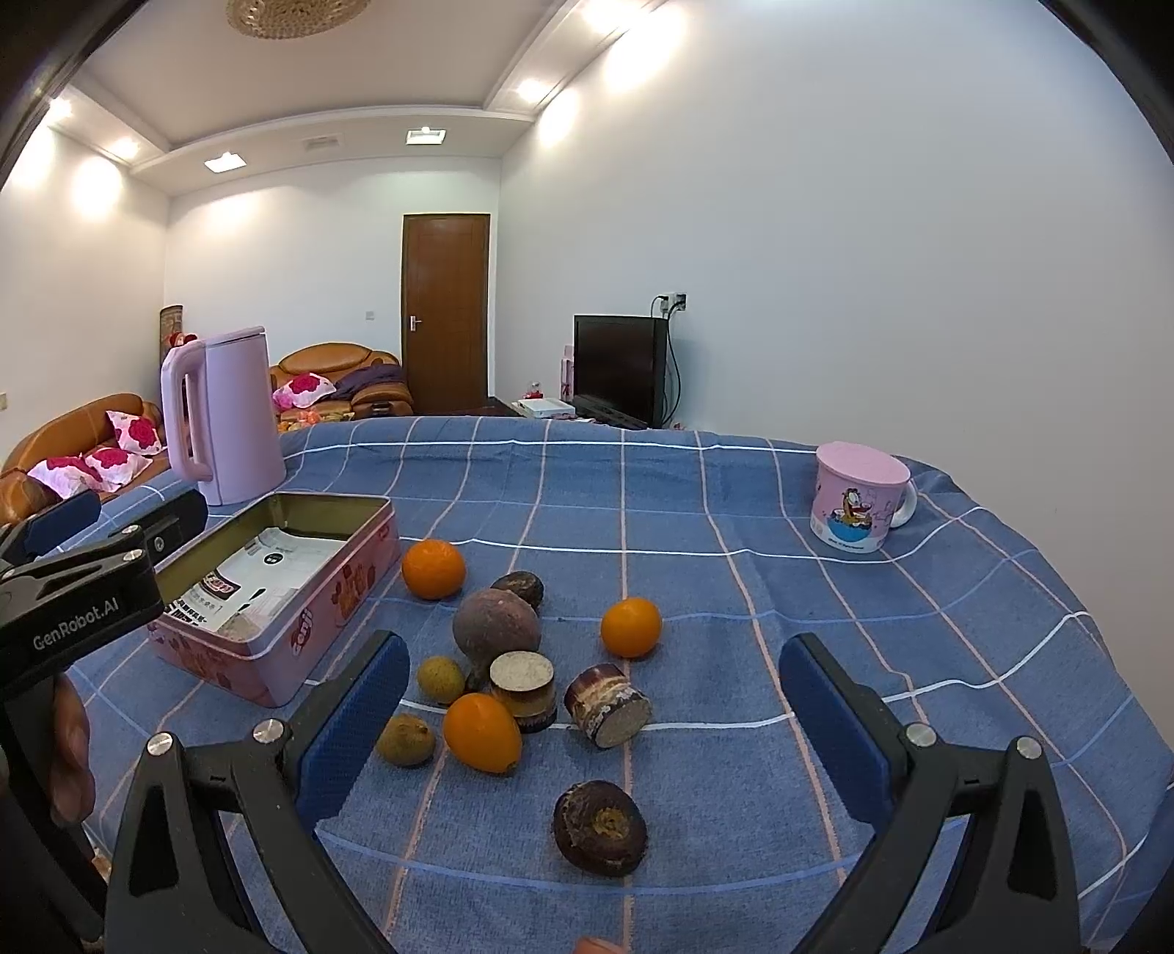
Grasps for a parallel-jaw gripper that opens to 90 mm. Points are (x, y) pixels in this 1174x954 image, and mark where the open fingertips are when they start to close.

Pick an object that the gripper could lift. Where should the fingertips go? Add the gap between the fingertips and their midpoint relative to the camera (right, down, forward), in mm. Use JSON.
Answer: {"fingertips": [[437, 732], [539, 757]], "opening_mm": 51, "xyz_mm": [-49, 111, 185]}

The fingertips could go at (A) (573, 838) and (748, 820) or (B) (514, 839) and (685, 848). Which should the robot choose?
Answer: B

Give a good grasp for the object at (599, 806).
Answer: [[530, 826], [672, 840]]

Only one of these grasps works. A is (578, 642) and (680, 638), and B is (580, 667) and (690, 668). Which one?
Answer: A

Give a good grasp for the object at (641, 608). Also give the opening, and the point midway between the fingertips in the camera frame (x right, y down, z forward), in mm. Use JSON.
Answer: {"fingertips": [[569, 621], [694, 654]], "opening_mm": 80, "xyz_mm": [23, 80, 263]}

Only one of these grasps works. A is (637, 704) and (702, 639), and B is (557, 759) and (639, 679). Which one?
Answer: B

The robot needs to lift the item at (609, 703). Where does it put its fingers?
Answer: [[569, 673], [648, 764]]

